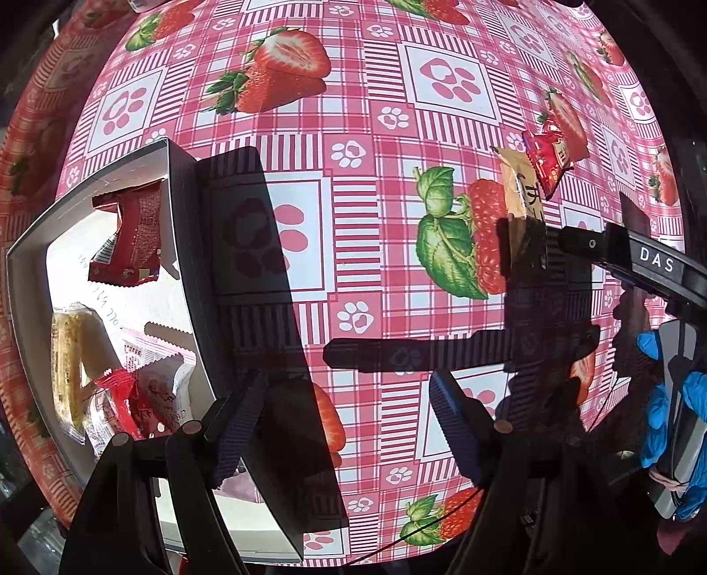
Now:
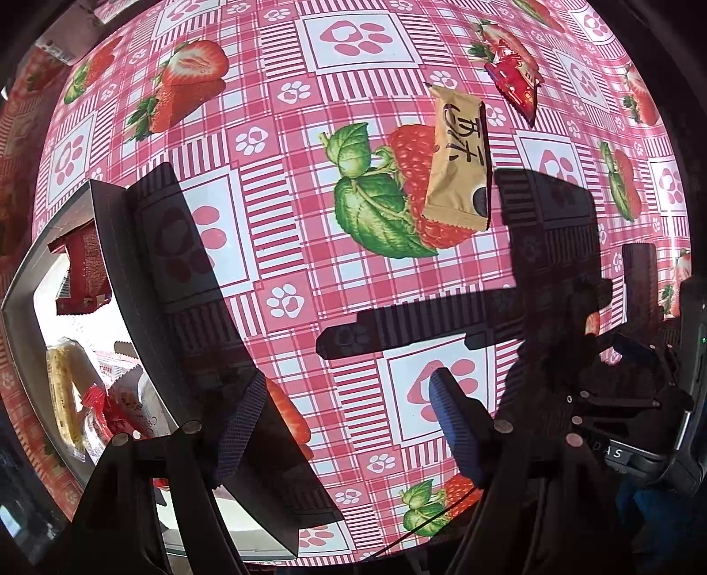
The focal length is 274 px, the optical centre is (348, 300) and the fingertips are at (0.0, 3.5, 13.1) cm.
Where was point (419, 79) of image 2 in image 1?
[498, 137]
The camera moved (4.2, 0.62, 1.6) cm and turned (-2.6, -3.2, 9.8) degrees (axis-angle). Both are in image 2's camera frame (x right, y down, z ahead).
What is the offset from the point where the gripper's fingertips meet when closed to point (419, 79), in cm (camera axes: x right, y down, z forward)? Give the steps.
Match in image 1: (498, 137)
Lens distortion: too large to triangulate
Depth ≈ 11.2 cm
Right of the camera ≈ 4.0 cm
Down from the camera ≈ -12.4 cm
From the fingertips = (right, down, depth) − fingertips = (4.0, -12.4, 11.2) − (0.0, 3.5, 13.1) = (4.0, -15.9, -1.9) cm
Is that point where the fingertips would close? no
